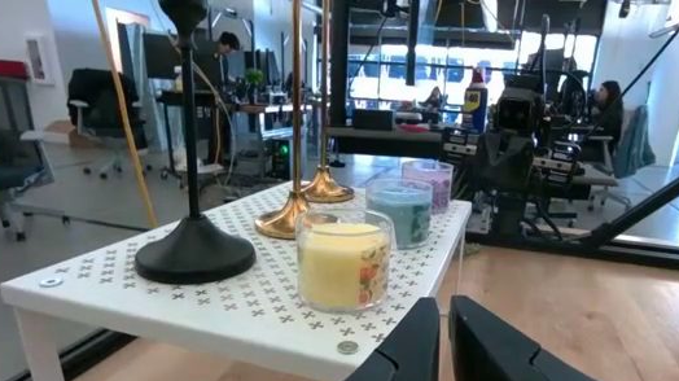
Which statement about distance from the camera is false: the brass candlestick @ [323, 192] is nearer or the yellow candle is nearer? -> the brass candlestick is nearer
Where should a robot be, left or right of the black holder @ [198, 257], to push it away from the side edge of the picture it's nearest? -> left
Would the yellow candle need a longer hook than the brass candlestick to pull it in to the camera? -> no
